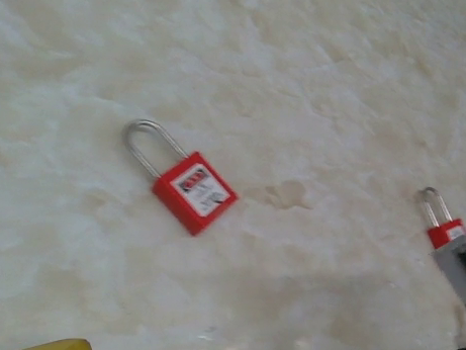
The distance from the camera to the white label near 196,184 is 268 mm.
The white label near 196,184 has a width of 32 mm.
